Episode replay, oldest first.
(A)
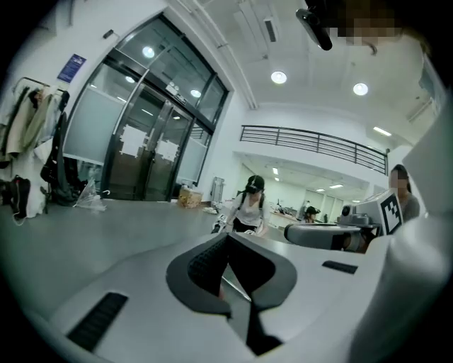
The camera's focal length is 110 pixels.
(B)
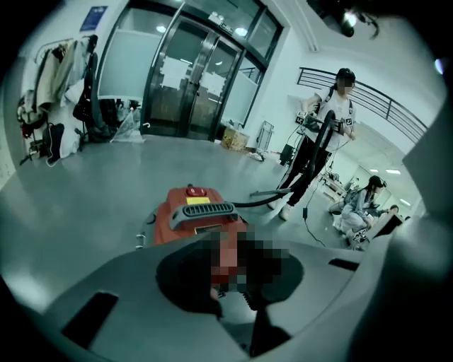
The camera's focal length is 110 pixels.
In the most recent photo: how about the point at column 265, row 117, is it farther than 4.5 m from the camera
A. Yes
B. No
B. No
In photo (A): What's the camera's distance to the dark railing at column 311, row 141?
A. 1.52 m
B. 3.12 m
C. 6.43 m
B. 3.12 m
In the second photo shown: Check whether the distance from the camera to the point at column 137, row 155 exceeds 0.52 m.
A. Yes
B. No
A. Yes
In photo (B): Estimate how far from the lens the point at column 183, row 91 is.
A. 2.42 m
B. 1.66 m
B. 1.66 m
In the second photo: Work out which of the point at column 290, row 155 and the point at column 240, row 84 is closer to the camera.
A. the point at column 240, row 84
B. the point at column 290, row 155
A. the point at column 240, row 84
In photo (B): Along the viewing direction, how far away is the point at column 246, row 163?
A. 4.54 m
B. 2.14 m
B. 2.14 m
